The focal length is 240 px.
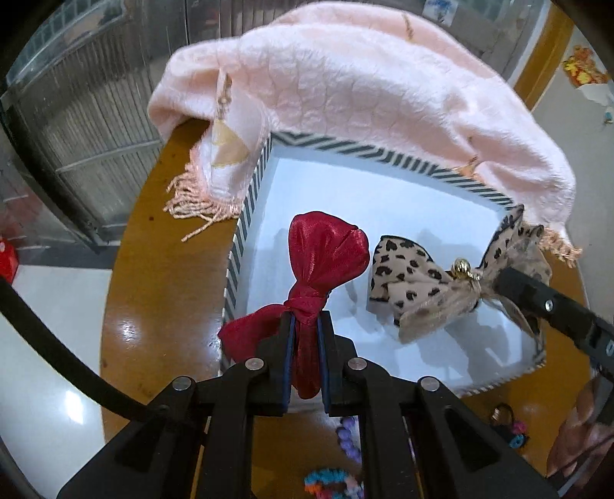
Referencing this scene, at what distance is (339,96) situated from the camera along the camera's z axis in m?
0.20

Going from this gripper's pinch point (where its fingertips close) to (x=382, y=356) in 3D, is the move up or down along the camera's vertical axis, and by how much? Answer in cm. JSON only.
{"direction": "down", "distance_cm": 4.3}

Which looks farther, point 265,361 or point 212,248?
point 212,248

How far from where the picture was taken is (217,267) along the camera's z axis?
18.8 centimetres

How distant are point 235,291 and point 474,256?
0.25 m

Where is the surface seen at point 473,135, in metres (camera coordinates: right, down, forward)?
(0.244, -0.180, 0.249)

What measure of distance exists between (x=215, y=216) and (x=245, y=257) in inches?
2.46

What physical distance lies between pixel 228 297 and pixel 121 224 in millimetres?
1181

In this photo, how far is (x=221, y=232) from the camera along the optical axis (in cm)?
20.2

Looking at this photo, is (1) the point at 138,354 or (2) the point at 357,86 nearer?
(1) the point at 138,354

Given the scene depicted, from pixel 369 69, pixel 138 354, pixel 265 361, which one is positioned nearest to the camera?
pixel 265 361

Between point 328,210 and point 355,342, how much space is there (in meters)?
0.12

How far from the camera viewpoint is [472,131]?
0.794ft

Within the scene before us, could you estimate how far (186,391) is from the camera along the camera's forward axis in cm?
6.1

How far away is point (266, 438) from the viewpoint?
0.14 m

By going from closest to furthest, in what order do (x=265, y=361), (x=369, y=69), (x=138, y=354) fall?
(x=265, y=361), (x=138, y=354), (x=369, y=69)

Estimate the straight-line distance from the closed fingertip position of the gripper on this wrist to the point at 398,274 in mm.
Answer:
66

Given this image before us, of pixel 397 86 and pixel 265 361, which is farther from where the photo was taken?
pixel 397 86

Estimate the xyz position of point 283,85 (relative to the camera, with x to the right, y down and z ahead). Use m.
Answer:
(-0.025, -0.181, 0.198)

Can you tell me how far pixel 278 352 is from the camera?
0.287ft

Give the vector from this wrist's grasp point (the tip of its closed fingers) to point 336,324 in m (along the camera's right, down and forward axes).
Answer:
(0.022, 0.016, 0.045)

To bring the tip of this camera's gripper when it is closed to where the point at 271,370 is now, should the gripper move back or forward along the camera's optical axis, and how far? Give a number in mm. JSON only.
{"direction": "back", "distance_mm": 53}

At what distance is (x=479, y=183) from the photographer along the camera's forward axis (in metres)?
0.23

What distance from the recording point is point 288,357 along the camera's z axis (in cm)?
8.4

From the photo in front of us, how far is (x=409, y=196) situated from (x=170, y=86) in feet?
0.93

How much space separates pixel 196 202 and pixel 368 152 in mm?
179

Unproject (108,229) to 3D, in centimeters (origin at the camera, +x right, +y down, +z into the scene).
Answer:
(-105.1, -14.8, 90.4)
